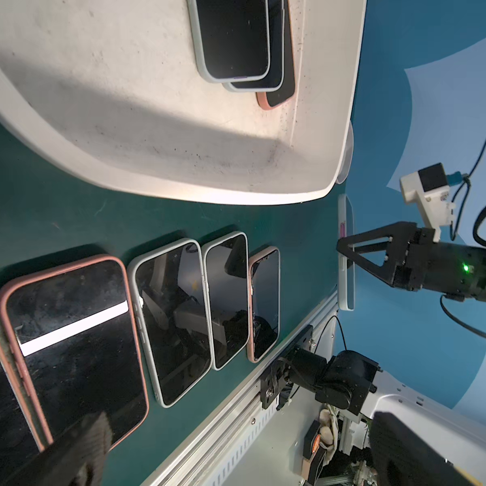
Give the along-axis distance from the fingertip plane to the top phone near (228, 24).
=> 22.1 centimetres
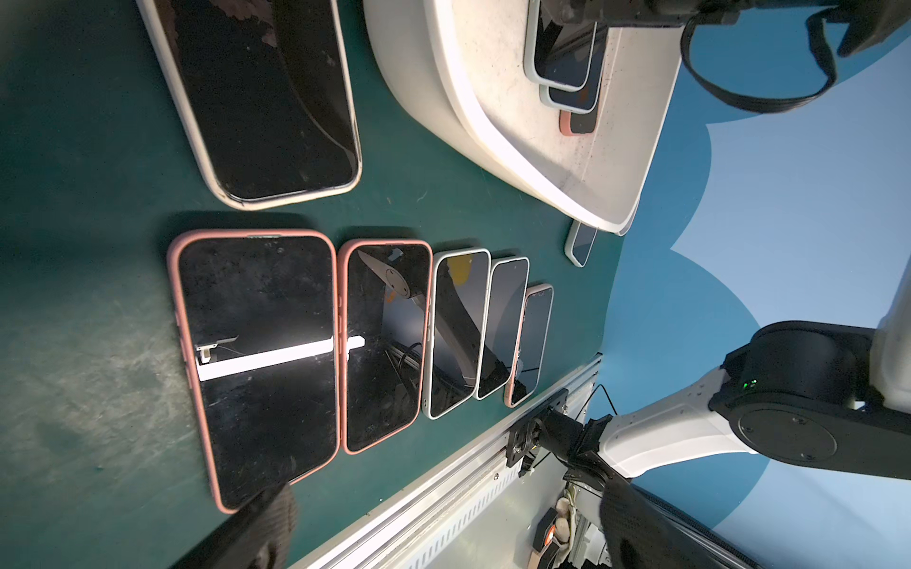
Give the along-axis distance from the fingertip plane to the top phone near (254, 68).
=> 10.2 centimetres
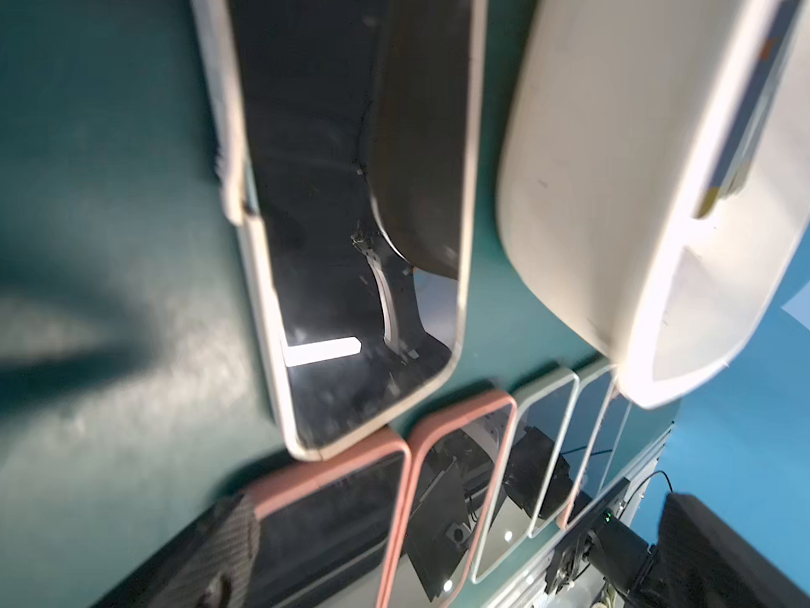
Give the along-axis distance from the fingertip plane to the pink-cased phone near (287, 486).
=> 3.2 centimetres
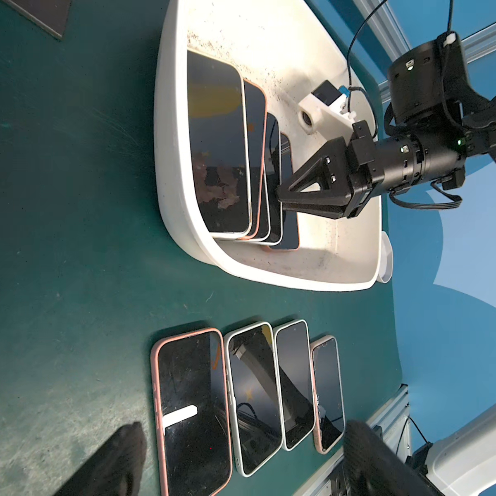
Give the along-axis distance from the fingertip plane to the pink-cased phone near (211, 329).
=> 15.6 centimetres
